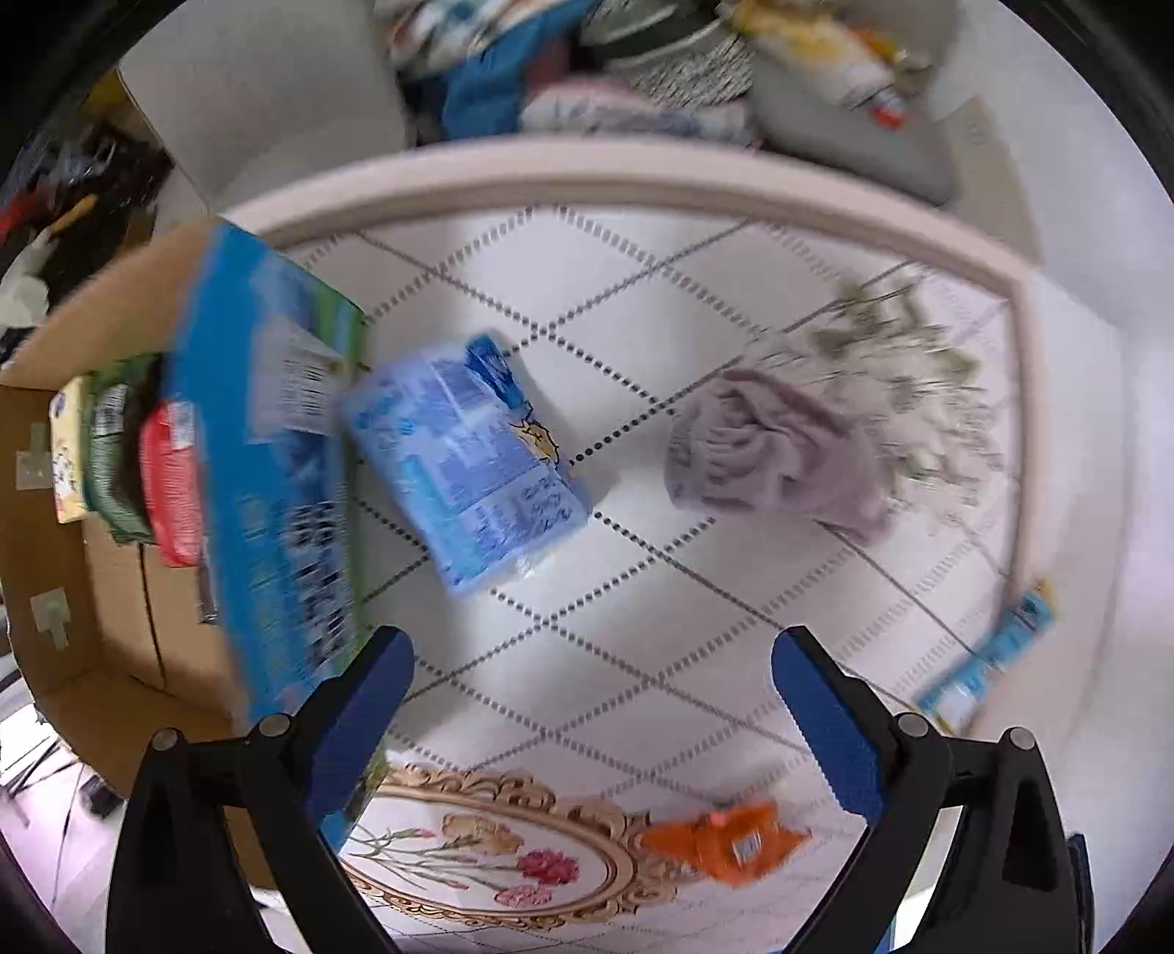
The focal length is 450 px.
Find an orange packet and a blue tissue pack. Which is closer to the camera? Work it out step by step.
Orange packet: at (723, 839), depth ≈ 19.1 cm
Blue tissue pack: at (465, 461), depth ≈ 15.1 cm
Comparison: 15.1 < 19.1
Answer: blue tissue pack
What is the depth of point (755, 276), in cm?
17.5
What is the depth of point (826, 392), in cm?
18.2
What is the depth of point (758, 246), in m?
0.174
